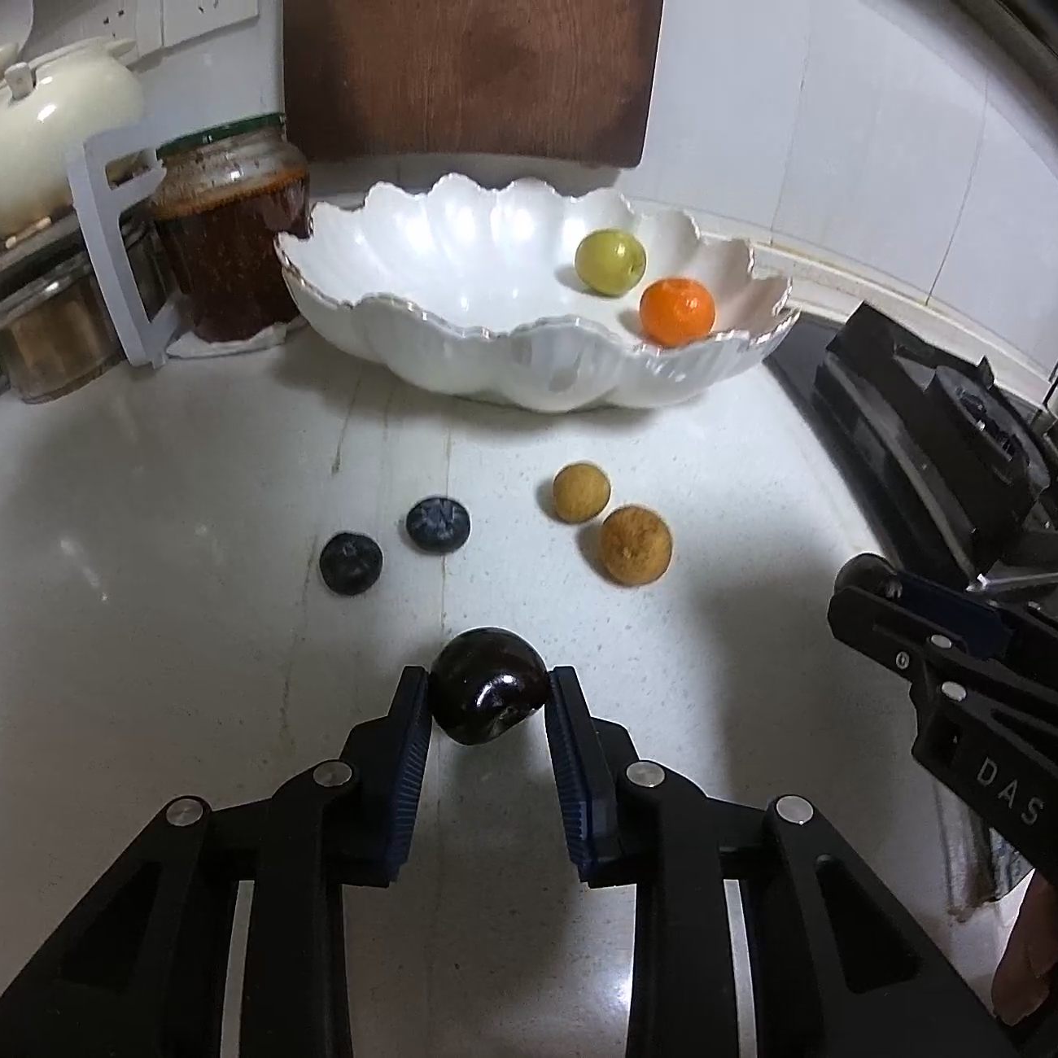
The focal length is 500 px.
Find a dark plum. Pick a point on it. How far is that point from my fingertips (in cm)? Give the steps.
Where the fingertips would meet: pixel (485, 683), depth ≈ 13.1 cm
Dark plum: pixel (487, 686), depth ≈ 11.2 cm
Ahead = object depth - fingertip depth = 11.2 - 13.1 = -1.9 cm
Right of the fingertips ≈ 0.0 cm
Down from the fingertips ≈ -0.4 cm
Total distance = √(ahead² + right² + down²) = √((-1.9)² + 0.0² + (-0.4)²) = 1.9 cm
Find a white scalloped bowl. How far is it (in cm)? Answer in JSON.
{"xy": [495, 360], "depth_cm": 16.7}
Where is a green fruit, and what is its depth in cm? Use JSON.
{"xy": [610, 260], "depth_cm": 27.6}
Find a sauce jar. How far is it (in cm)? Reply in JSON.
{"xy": [233, 236], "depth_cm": 21.6}
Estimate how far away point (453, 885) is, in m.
0.112
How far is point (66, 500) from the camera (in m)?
0.194
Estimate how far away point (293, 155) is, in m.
0.215
